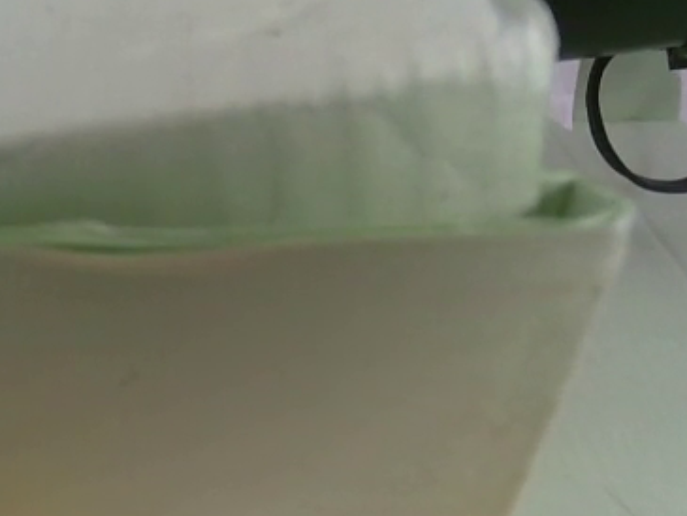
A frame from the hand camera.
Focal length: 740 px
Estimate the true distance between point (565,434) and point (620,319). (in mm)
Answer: 65 mm.
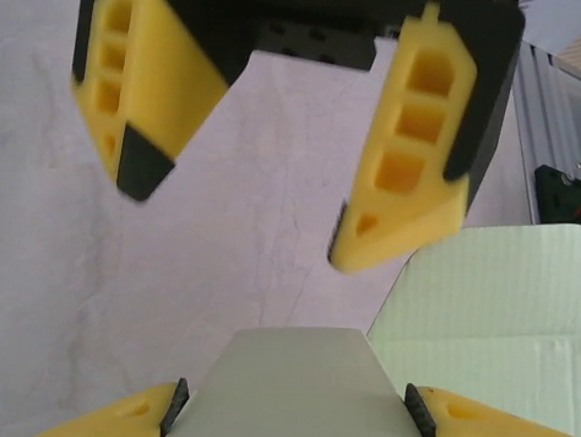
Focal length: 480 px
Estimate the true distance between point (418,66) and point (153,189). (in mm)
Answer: 95 mm.
